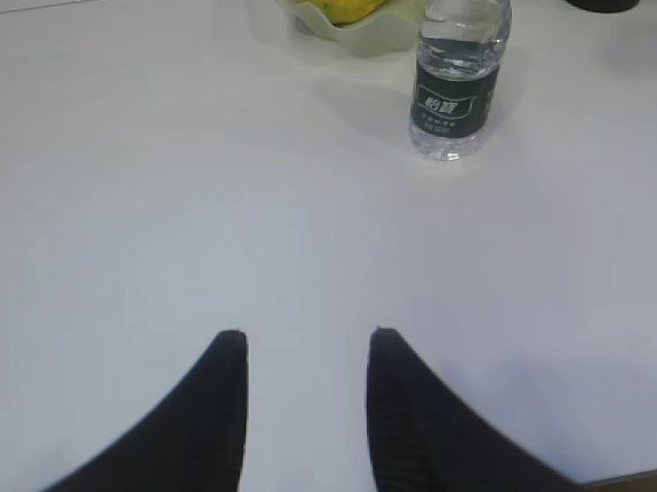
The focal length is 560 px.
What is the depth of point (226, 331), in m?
0.37
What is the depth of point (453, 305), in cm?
37.3
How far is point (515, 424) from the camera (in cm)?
32.5
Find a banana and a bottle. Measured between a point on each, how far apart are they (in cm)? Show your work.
Banana: at (347, 1), depth ≈ 55.2 cm
Bottle: at (464, 32), depth ≈ 36.8 cm
Offset in the image plane ≈ 11.0 cm
Depth offset = 55.2 - 36.8 = 18.4 cm
Distance = sqrt(offset in the image plane^2 + depth offset^2) = sqrt(11.0^2 + 18.4^2) = 21.4 cm
